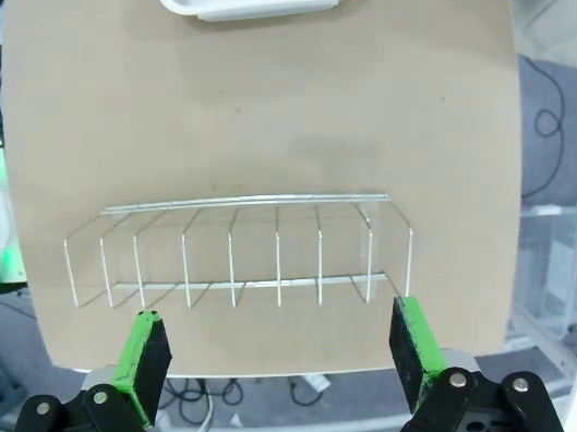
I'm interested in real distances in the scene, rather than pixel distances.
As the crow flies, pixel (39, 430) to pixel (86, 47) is forty-one centimetres.
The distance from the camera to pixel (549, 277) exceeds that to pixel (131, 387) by one hundred twenty-two centimetres.
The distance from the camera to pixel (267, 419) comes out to one hundred fifty centimetres.
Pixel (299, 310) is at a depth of forty-two centimetres.
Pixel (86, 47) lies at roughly thirty-seven centimetres from the camera.
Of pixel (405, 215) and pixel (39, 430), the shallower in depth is pixel (39, 430).
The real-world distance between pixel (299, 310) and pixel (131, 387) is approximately thirty-four centimetres.
